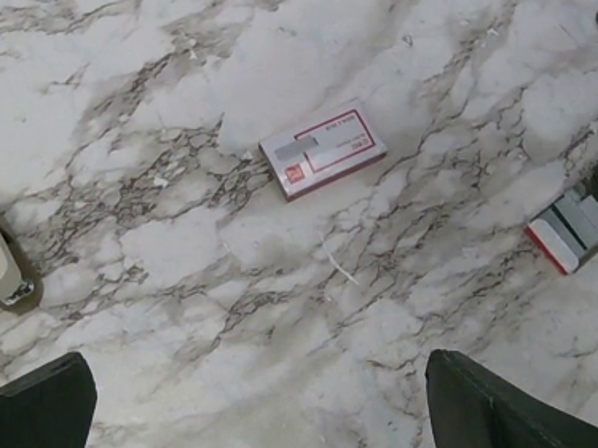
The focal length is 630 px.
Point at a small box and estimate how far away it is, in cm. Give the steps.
Pixel: (335, 142)
Opposite edges: (275, 172), (369, 125)
Apparent size = sqrt((369 - 275)**2 + (172 - 125)**2) = 105 px
Physical size ~ 6.5 cm
Distance from the camera = focal length * physical size / apparent size = 630 * 6.5 / 105 = 39.0 cm
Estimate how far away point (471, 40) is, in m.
0.41
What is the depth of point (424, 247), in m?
0.38
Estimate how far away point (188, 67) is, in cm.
39.1
